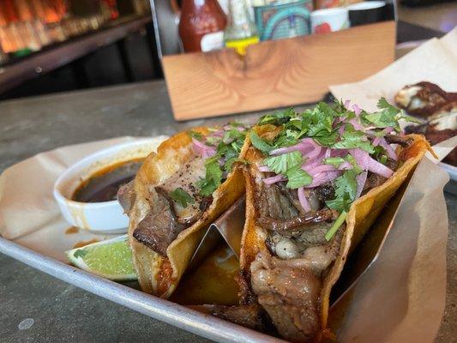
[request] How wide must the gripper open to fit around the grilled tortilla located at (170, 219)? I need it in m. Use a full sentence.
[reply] The true width of the grilled tortilla located at (170, 219) is 0.049 m.
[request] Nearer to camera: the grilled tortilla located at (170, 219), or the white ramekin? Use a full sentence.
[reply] Between the grilled tortilla located at (170, 219) and the white ramekin, the one closer to the camera is the grilled tortilla.
